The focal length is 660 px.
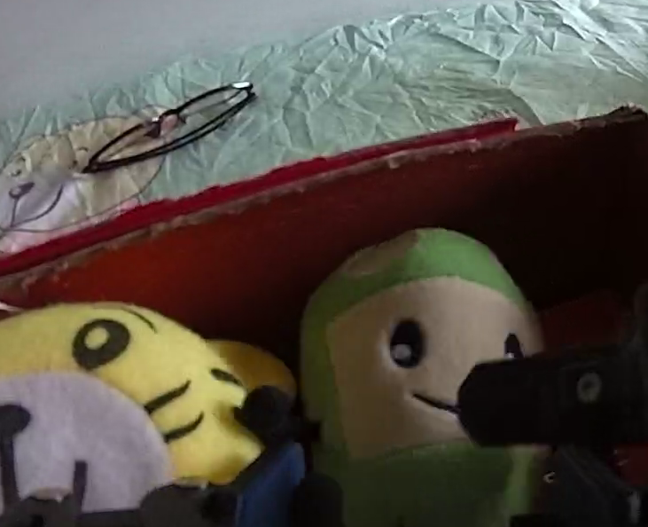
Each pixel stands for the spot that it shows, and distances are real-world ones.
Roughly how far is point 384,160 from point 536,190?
0.203ft

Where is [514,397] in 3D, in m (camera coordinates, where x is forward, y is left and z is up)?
(0.117, -0.035, -0.025)

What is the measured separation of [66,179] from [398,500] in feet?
1.201

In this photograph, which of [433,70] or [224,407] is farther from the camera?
[433,70]

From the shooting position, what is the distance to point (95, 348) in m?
0.166

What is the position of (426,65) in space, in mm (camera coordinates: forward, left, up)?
(506, -78, 158)

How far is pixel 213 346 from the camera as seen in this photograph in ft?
0.670

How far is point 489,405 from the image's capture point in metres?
0.122

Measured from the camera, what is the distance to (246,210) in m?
0.199

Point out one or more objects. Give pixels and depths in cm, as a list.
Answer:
- yellow tiger plush (65,424): 14.5 cm

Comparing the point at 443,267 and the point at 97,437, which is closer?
the point at 97,437

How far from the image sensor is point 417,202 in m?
0.215

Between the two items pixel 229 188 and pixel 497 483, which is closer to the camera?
pixel 497 483

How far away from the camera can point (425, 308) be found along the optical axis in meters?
0.175

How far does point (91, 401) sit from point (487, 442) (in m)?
0.093

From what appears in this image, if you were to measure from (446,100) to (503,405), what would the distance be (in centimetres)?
38.0

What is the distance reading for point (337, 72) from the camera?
1.666 feet

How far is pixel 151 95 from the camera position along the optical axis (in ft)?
1.665
